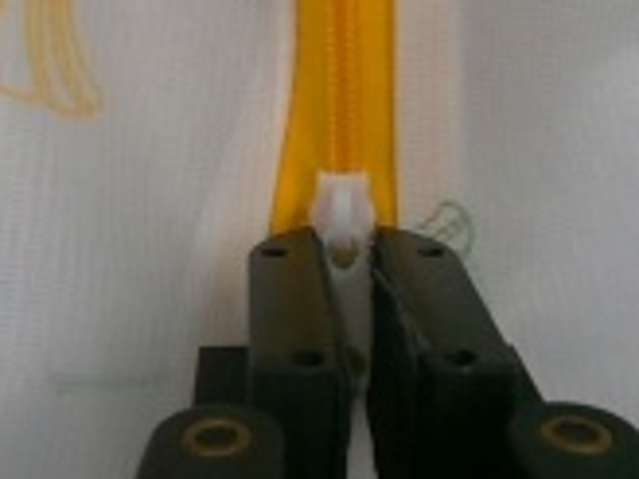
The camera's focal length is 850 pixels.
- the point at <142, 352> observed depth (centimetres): 10.3
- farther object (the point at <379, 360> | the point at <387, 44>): point at <387, 44>
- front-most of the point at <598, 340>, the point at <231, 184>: point at <231, 184>
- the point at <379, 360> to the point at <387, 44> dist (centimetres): 4.2
